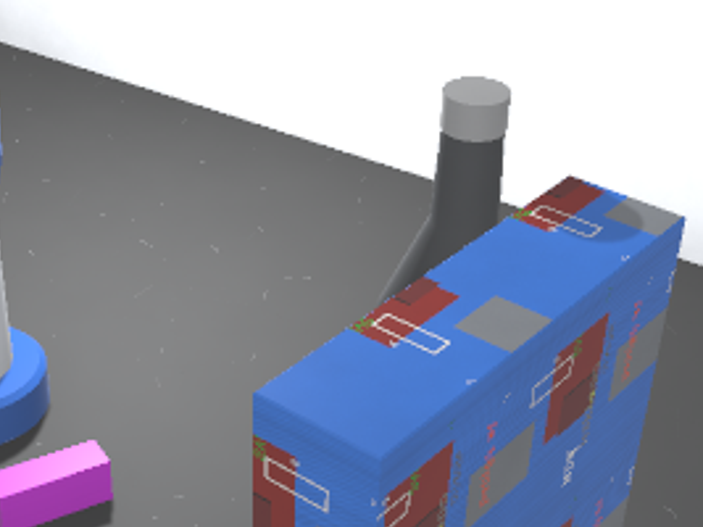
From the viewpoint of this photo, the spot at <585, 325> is 55.3 centimeters away.
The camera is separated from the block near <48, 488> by 82.1 centimeters.
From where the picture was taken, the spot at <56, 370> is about 96.1 centimeters away.
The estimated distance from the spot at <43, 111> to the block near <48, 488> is 55.0 centimeters.
